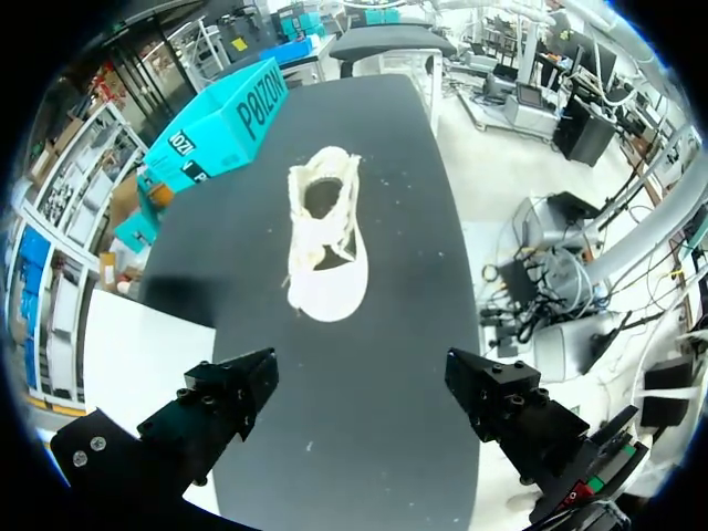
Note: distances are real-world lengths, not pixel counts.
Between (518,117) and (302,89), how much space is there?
163.9 cm

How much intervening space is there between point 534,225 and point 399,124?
29.57 inches

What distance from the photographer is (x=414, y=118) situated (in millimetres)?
427

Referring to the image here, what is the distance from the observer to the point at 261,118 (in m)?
0.451

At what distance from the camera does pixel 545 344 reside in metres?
0.669

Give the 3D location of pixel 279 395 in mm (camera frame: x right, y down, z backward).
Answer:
(-104, 157, -256)

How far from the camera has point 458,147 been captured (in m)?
1.346

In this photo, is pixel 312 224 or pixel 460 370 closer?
pixel 460 370

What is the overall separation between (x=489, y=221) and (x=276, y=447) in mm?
1287

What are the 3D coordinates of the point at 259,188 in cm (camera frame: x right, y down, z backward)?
(-19.6, -16.1, -40.2)

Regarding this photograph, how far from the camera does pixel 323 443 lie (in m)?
0.226

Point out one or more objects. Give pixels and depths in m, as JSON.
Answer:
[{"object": "shoe", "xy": [324, 247], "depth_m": 0.250}]

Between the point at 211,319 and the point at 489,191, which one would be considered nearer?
the point at 211,319

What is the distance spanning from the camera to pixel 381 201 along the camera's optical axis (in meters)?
0.343

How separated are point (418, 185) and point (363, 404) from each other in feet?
1.058

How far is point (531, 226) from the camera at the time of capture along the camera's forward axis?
803 millimetres

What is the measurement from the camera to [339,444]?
224 millimetres

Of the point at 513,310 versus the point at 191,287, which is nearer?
the point at 191,287
